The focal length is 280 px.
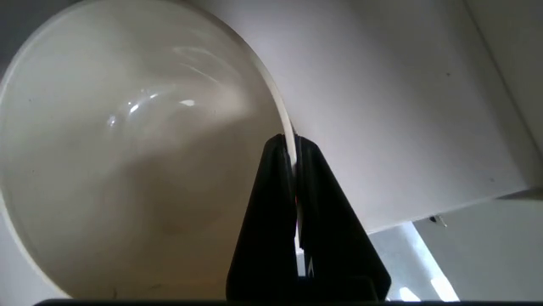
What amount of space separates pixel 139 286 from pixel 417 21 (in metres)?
0.267

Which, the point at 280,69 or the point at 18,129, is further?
the point at 280,69

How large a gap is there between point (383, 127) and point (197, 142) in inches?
5.40

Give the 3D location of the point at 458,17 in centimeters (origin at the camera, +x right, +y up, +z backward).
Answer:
(13.0, 9.4, -19.1)

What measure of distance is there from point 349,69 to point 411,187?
0.103 meters

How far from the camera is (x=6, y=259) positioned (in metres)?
0.255

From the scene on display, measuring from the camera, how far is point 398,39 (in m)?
0.216

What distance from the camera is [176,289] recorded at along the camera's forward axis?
0.154 m

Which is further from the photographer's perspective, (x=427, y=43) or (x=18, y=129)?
(x=427, y=43)

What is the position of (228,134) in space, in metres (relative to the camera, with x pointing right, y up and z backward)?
(-0.028, 0.011, -0.178)

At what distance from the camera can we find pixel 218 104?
177mm

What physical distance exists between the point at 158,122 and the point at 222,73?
59 mm

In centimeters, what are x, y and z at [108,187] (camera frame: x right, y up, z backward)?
(-10.7, -2.3, -18.0)

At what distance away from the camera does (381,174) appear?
0.203m

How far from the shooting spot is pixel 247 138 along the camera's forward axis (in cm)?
17.1

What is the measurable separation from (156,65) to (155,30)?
1.06 inches

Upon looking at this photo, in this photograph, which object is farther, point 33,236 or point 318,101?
point 318,101

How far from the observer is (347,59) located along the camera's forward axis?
0.734 feet

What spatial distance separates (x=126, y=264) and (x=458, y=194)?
219mm

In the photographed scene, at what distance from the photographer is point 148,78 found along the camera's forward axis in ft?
0.574

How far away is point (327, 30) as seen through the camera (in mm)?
232
